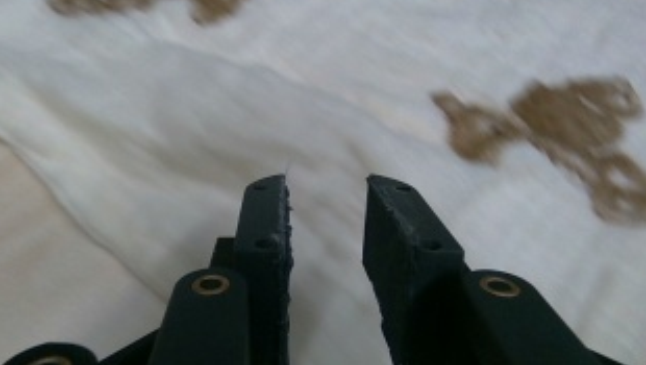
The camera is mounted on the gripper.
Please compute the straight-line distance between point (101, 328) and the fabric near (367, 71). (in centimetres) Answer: 12.3 cm
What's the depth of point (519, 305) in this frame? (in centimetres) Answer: 6.9 cm
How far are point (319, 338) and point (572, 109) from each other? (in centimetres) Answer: 12.6 cm
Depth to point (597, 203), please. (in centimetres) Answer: 15.7 cm
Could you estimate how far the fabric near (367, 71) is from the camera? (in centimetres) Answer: 17.0 cm
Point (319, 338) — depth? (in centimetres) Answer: 12.6 cm
